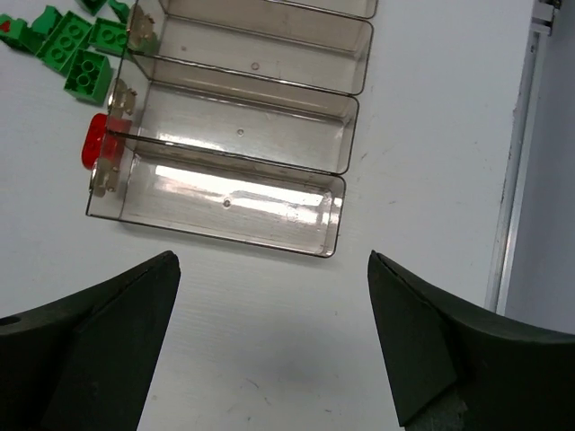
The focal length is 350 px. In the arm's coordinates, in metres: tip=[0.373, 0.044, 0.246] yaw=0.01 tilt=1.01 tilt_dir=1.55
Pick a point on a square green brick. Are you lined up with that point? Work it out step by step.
Square green brick: pixel (88, 80)
Going straight down, the gripper lands at: (272, 261)
Error right in the picture ≈ -0.199 m
Error up in the picture ≈ 0.190 m
Picture right, in the arm's axes = (cos(yaw), sin(yaw)) = (cos(0.01), sin(0.01)) = (1.000, 0.010)
Picture up, in the arm's axes = (-sin(yaw), cos(yaw)) = (-0.010, 1.000)
Move = error right * picture right + error up * picture up = -0.199 * (1.000, 0.010) + 0.190 * (-0.010, 1.000) = (-0.201, 0.188) m
New position = tip + move = (0.373, 0.044) + (-0.201, 0.188) = (0.172, 0.232) m
Length of the move = sqrt((-0.201)^2 + 0.188^2) = 0.275 m
Lined up (within 0.02 m)? 0.275 >= 0.02, so no
